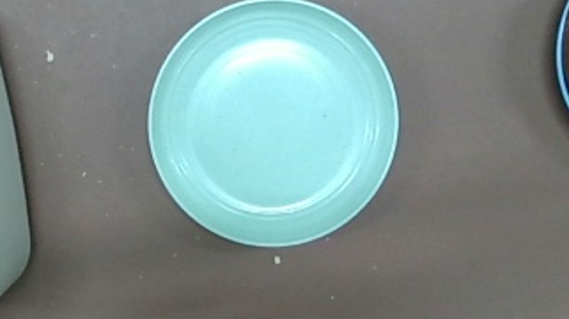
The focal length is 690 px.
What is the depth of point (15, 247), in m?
0.526
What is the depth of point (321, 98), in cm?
55.9
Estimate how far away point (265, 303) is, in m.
0.589
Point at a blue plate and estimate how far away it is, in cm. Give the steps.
Position in the image: (273, 103)
Edges: (149, 122), (397, 122)
Span in pixels = 397 - 149 = 248 px
Actual span ~ 19.8 cm
Distance from the camera = focal length * actual span / span in pixels = 690 * 19.8 / 248 = 55.1 cm
